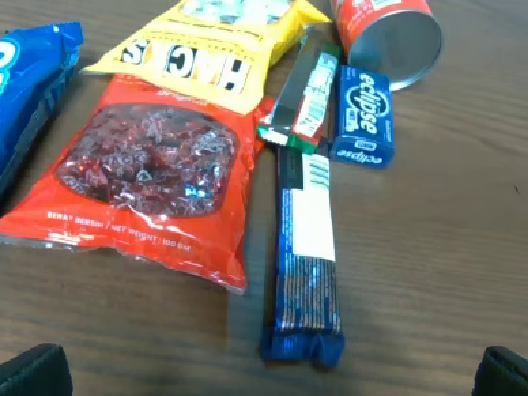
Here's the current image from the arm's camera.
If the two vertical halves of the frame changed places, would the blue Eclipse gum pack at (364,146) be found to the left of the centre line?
yes
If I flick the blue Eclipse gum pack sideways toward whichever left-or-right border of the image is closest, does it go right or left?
right
